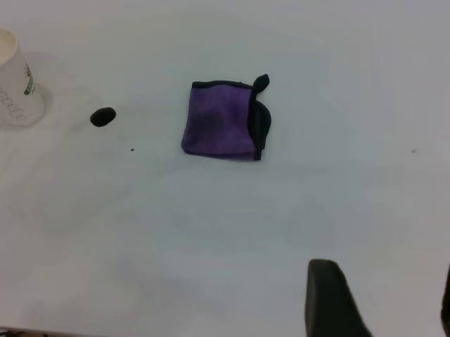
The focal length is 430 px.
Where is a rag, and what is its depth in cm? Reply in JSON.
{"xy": [223, 120], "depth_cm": 58.4}
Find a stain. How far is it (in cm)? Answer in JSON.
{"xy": [103, 117], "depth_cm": 61.4}
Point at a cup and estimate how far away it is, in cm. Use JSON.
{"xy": [15, 80], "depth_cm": 55.2}
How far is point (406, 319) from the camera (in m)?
0.443
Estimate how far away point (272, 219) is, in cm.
51.2
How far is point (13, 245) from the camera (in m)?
0.513
